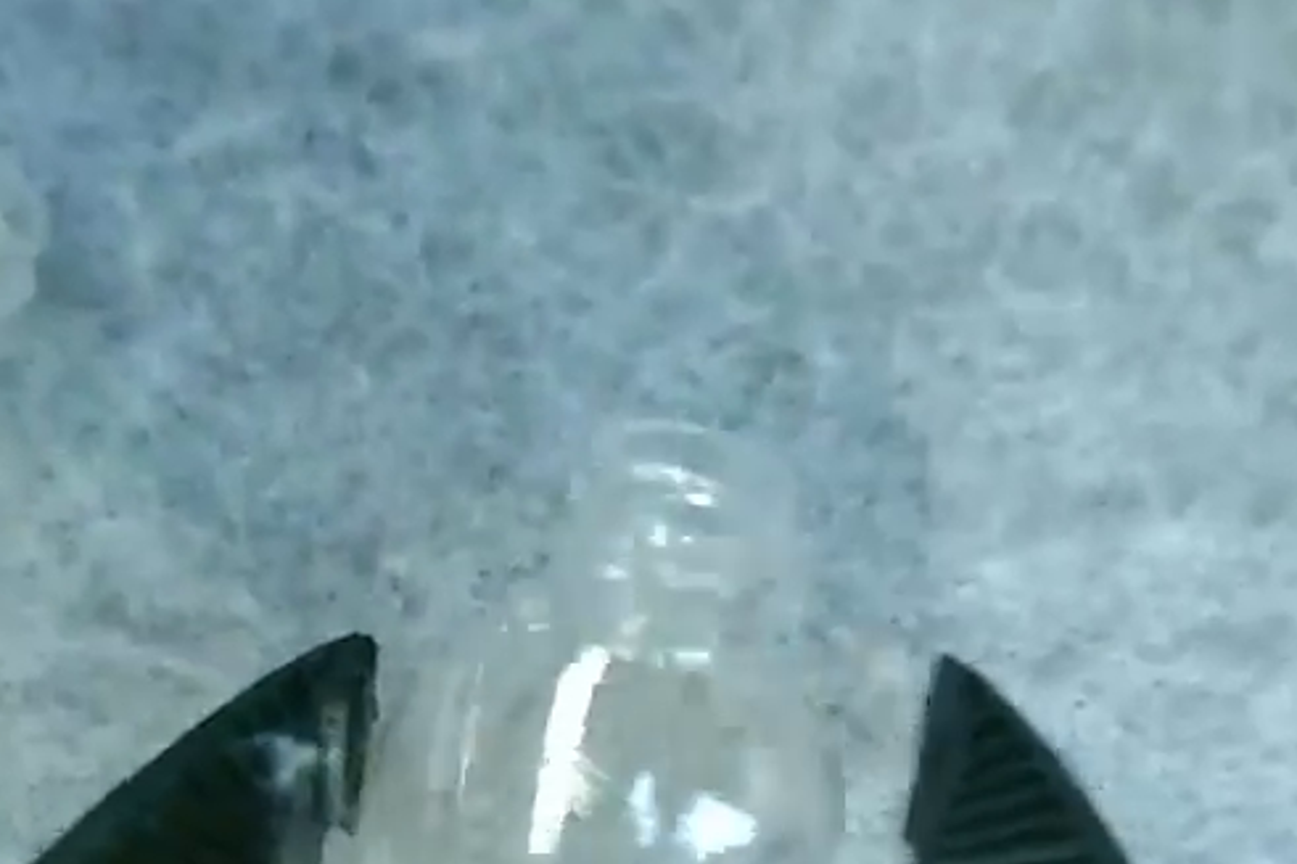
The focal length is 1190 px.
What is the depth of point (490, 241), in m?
0.109
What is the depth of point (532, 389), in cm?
11.5
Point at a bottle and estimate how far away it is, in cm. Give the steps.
Pixel: (603, 815)
Opposite edges: (389, 729), (838, 829)
Size in pixels = √((838 - 389)² + (829 - 729)²) = 460 px
Real size ≈ 5.1 cm
Distance from the camera = focal length × real size / size in pixels = 1190 × 5.1 / 460 = 13.2 cm
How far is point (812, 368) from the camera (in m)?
0.113
